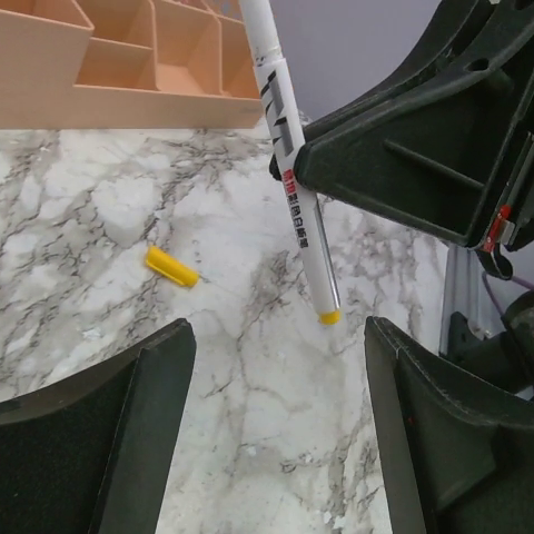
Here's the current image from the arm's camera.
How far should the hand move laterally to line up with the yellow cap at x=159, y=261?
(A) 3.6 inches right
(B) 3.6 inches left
B
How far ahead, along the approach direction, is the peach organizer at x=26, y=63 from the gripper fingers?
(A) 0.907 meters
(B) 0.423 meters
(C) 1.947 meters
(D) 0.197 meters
D
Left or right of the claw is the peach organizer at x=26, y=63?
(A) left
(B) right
A
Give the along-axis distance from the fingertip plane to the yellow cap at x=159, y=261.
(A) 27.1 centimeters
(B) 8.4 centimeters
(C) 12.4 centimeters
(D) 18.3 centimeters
C
